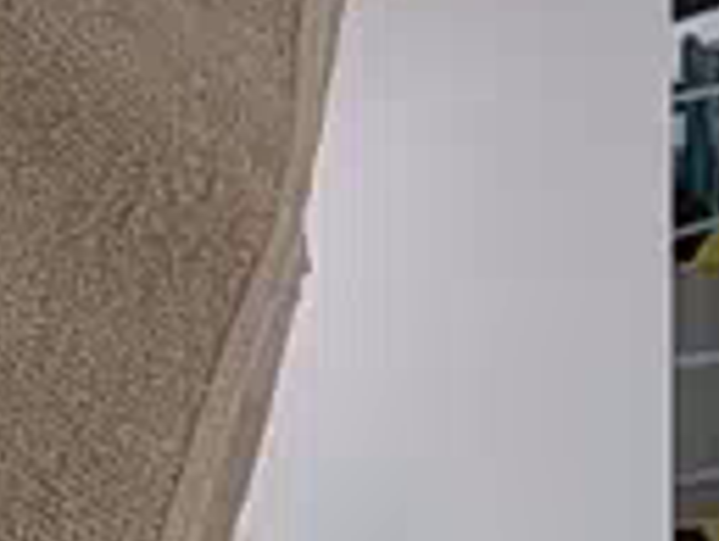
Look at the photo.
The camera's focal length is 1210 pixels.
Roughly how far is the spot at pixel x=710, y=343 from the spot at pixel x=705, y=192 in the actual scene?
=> Around 0.36 meters.
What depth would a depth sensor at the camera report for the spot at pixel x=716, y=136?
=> 2.59 meters, roughly.
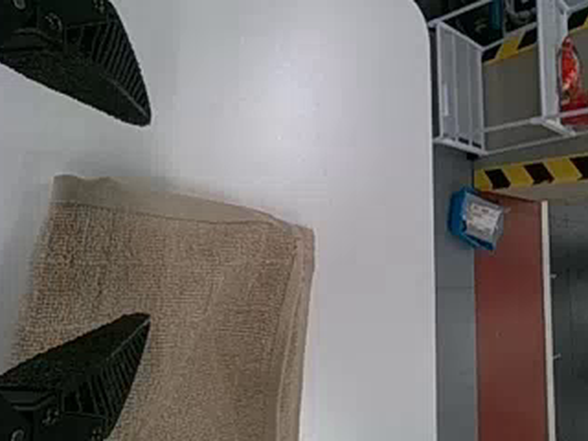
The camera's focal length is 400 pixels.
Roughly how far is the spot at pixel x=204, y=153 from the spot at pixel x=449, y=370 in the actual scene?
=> Around 1.86 meters.
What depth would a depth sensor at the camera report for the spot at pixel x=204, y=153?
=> 0.25 meters, roughly.
